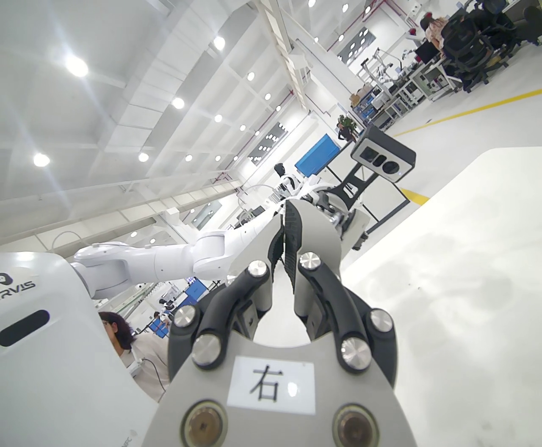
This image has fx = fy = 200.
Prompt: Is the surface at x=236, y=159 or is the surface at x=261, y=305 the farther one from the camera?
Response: The surface at x=236, y=159.

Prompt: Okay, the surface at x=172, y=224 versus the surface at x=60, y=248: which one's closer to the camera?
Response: The surface at x=60, y=248.

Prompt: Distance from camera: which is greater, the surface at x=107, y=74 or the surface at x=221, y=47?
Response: The surface at x=221, y=47.

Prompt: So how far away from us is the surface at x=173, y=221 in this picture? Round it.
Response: 4.9 meters.

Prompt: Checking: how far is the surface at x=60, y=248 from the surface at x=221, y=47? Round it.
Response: 4.3 meters.

